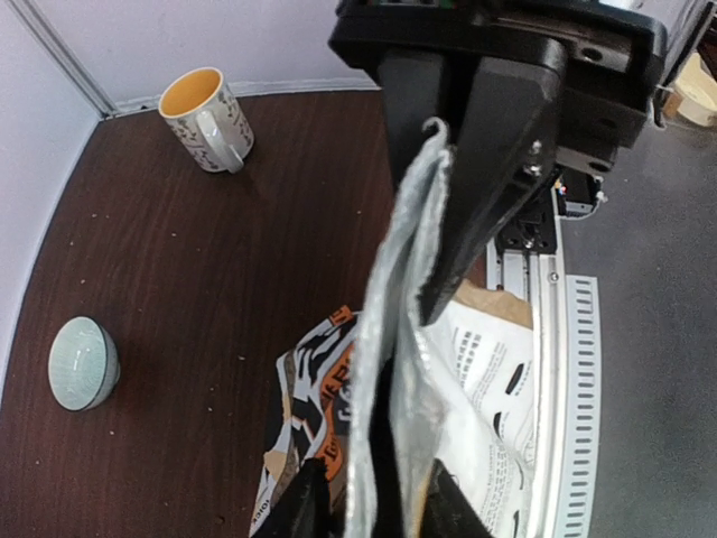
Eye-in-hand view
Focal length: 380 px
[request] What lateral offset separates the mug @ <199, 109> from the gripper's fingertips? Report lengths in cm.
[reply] left: 19.1 cm
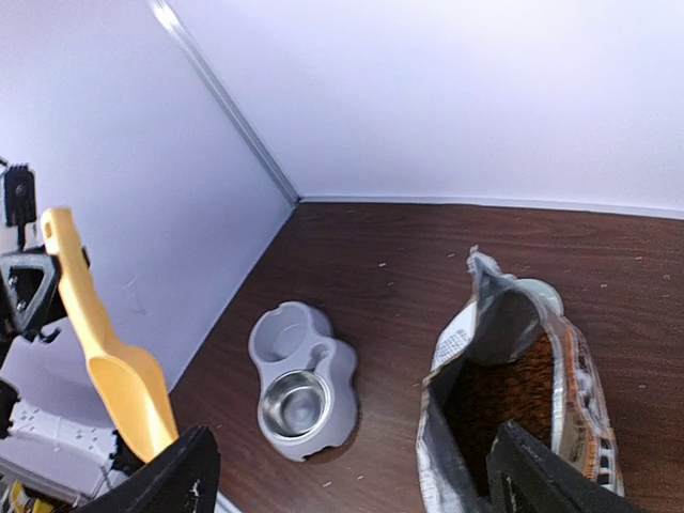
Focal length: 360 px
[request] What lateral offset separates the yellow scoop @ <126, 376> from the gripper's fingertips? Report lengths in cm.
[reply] left: 16.4 cm
